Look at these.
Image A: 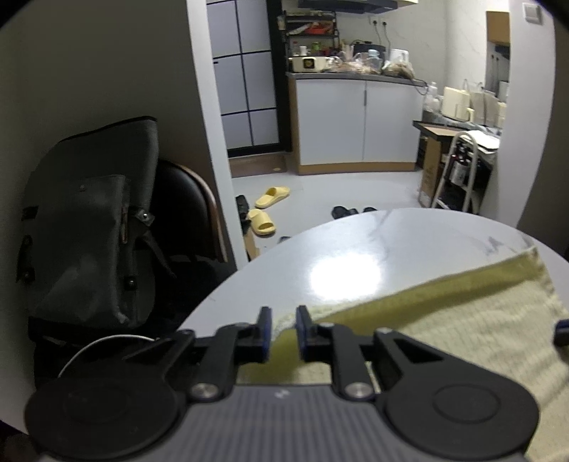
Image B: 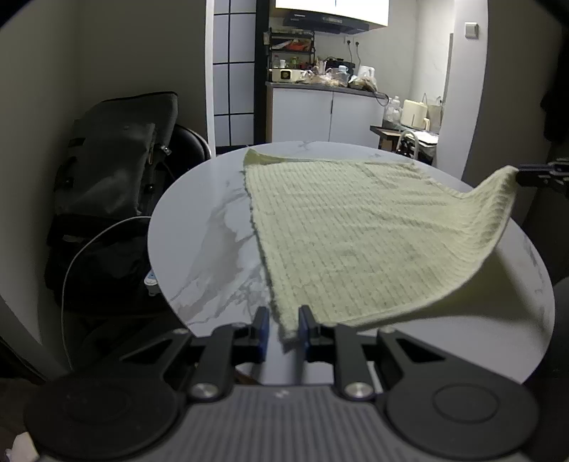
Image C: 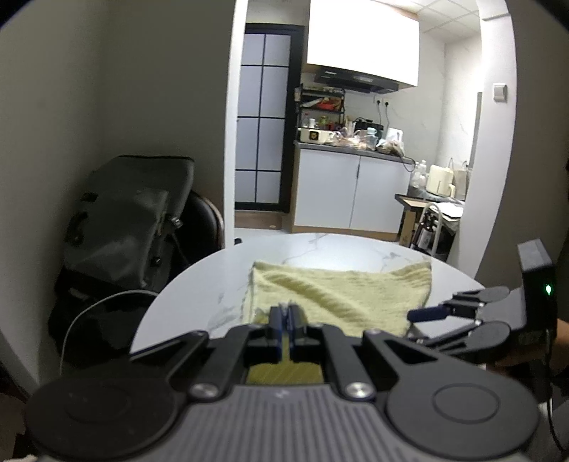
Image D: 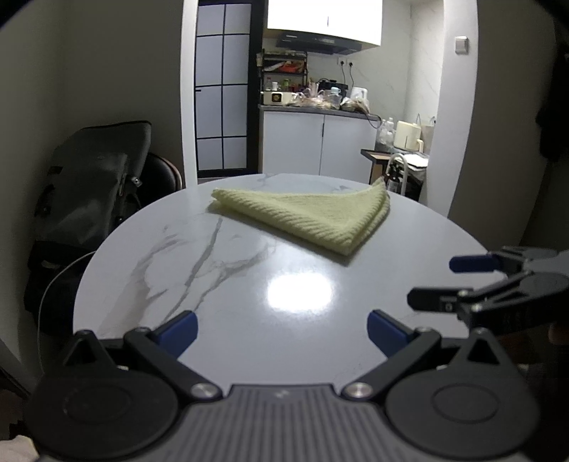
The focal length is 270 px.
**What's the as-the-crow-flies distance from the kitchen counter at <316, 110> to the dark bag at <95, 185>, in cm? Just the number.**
175.1

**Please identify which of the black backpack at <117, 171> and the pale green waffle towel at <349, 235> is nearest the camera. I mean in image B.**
pale green waffle towel

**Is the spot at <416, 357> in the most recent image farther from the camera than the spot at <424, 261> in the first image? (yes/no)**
no

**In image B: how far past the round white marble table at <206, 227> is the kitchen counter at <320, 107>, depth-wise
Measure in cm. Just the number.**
160.1

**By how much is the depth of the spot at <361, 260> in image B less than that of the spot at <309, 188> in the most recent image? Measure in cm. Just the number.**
25.8

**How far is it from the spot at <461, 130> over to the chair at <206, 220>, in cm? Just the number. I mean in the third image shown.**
247.9

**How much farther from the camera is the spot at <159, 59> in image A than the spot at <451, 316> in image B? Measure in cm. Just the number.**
21.6

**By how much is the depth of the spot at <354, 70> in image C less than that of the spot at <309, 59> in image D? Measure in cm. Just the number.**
26.0

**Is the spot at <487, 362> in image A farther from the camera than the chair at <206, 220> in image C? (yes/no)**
no

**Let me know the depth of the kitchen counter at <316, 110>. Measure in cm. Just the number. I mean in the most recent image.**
182.9

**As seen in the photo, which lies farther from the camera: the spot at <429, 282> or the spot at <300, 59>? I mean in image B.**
spot at <300, 59>

